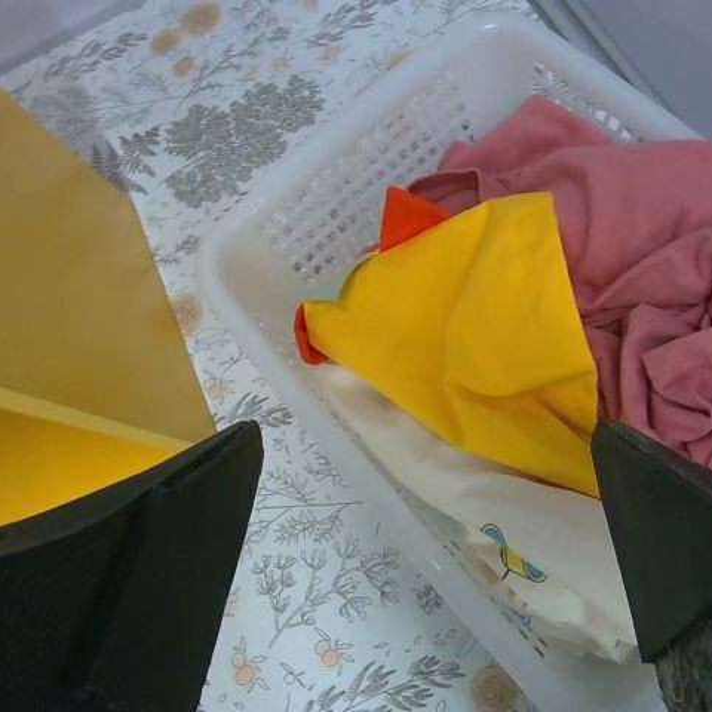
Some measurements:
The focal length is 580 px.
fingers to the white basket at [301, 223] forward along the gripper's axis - 23 centimetres.
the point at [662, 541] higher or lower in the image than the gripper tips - Lower.
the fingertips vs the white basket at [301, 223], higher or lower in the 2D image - Lower.
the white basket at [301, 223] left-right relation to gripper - Left.
